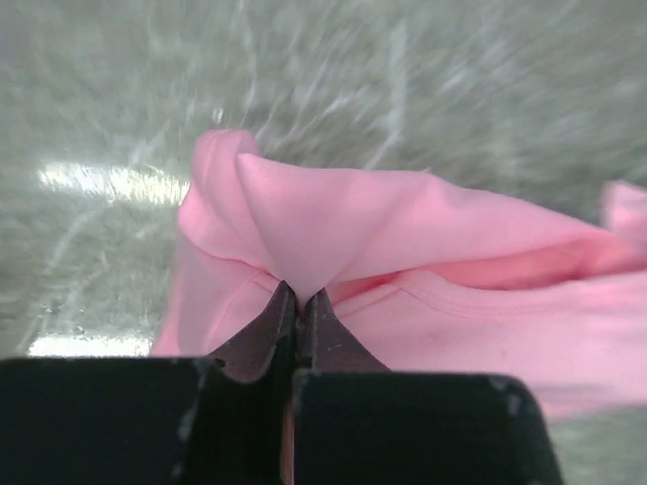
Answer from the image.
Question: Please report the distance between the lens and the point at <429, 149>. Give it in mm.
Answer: 345mm

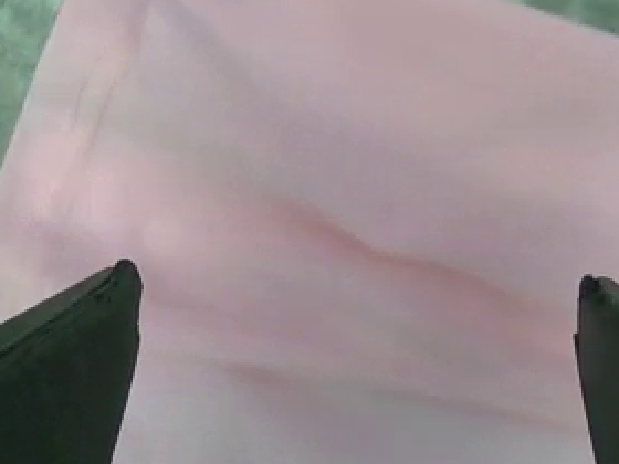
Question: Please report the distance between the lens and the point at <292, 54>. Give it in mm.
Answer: 243mm

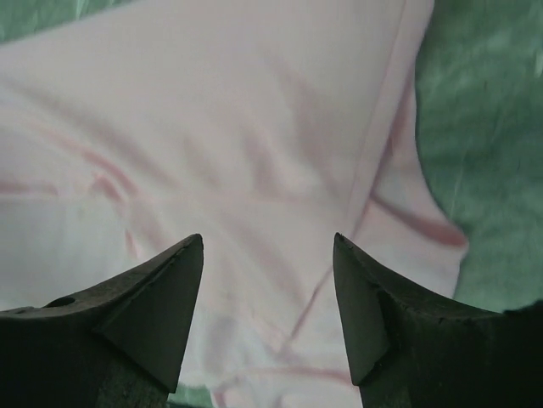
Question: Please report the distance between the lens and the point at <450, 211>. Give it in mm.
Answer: 183mm

